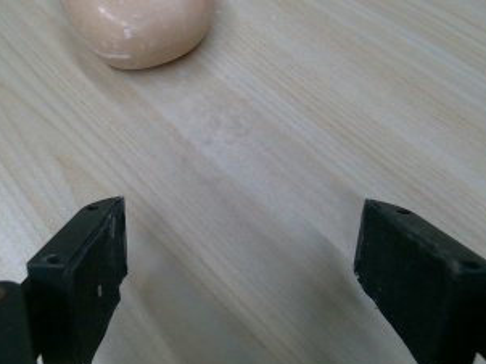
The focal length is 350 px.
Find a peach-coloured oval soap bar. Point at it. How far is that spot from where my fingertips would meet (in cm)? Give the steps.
Where the fingertips would meet: at (234, 213), depth ≈ 11.2 cm
Peach-coloured oval soap bar: at (140, 33), depth ≈ 12.3 cm
Forward = object depth - fingertip depth = 12.3 - 11.2 = 1.1 cm
Right of the fingertips ≈ -3.2 cm
Down from the fingertips ≈ -6.3 cm
Straight-line distance = √(forward² + right² + down²) = √(1.1² + (-3.2)² + (-6.3)²) = 7.2 cm
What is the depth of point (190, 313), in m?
0.110
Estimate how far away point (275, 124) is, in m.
0.131
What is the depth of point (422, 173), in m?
0.123
